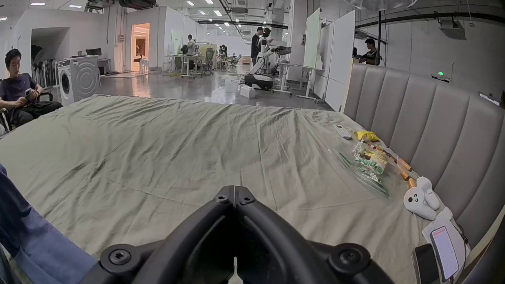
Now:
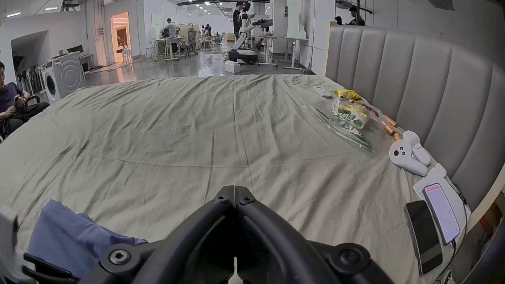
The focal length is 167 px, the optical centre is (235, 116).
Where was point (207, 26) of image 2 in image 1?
[224, 46]
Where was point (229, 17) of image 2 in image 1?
[246, 40]
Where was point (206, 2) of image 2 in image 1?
[226, 23]
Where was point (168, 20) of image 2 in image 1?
[189, 37]
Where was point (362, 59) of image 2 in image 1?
[383, 101]
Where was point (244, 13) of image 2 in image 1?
[264, 39]
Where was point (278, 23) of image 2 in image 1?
[295, 51]
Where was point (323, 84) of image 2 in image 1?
[342, 123]
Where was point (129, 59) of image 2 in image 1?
[146, 69]
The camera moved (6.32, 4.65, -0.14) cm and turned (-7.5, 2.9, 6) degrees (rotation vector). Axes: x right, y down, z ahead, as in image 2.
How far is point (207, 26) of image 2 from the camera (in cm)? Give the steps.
In image 1: (224, 46)
Lens distortion: too large to triangulate
Depth by eye ≈ 608.4 cm
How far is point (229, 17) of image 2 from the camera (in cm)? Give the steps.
In image 1: (246, 40)
Lens distortion: too large to triangulate
Depth by eye ≈ 622.9 cm
